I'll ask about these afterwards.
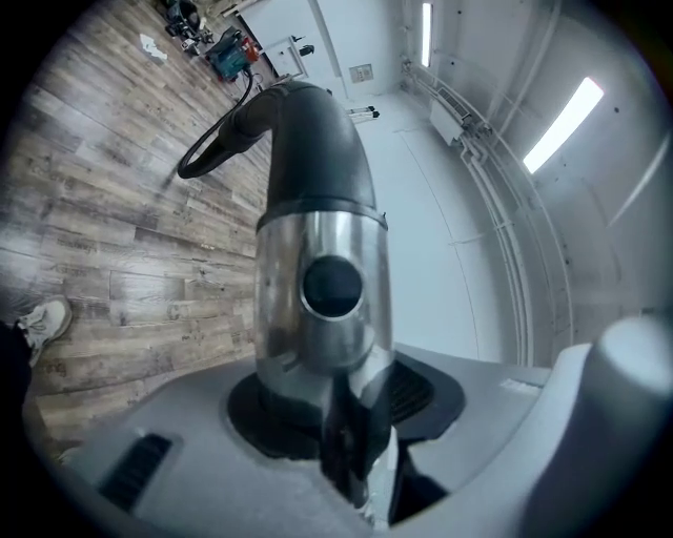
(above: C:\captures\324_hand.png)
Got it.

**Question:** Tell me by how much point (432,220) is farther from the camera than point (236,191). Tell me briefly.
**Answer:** 4 ft more distance.

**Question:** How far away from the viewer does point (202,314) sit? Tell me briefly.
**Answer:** It's about 2 ft away.

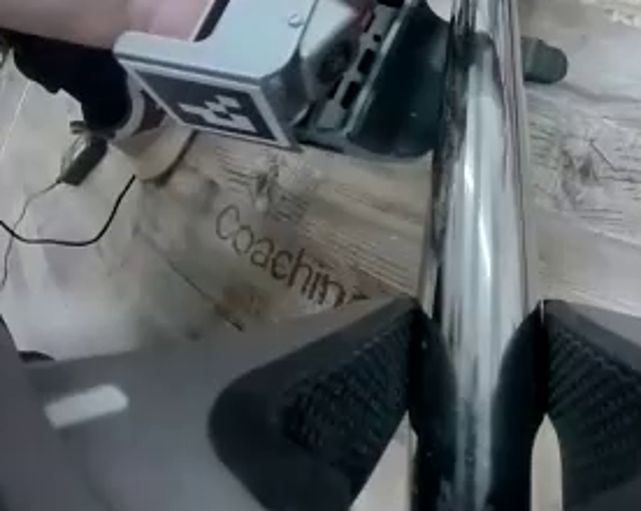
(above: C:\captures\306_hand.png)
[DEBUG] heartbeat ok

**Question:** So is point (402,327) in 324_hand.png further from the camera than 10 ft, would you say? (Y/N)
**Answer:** N.

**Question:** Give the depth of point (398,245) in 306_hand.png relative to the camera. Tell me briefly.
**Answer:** 1 ft from the camera.

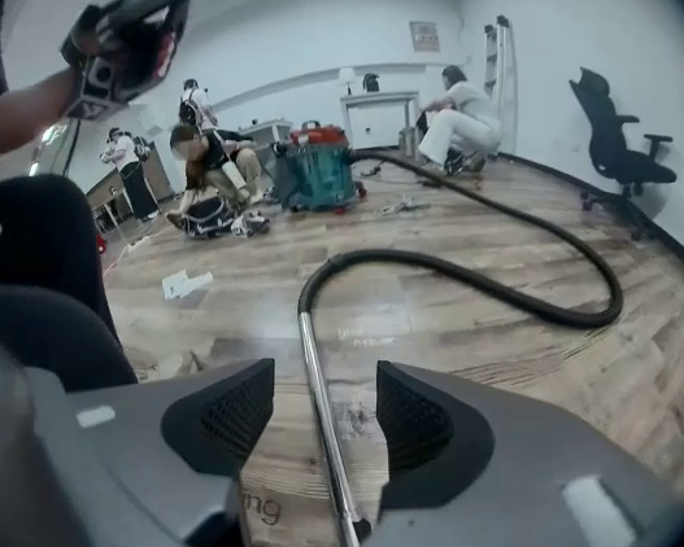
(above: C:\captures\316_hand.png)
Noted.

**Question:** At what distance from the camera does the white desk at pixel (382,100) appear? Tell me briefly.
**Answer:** 5 ft, roughly.

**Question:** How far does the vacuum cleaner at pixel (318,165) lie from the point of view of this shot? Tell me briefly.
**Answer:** Roughly 3 ft.

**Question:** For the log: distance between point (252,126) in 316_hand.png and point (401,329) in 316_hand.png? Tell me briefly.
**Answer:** approx 10 ft

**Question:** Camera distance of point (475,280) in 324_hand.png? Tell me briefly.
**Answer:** I'd estimate 7 ft.

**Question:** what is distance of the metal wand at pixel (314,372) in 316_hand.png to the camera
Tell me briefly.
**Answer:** Approximately 1 ft.

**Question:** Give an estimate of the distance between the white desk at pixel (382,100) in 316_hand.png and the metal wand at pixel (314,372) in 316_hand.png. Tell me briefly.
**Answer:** Close to 8 ft.

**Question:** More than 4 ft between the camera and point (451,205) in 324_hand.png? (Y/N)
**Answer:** Y.

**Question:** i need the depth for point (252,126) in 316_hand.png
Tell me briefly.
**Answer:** The camera is 7 ft from point (252,126) in 316_hand.png.

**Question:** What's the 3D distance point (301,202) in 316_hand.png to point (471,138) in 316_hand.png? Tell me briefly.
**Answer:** Best guess: 4 ft.

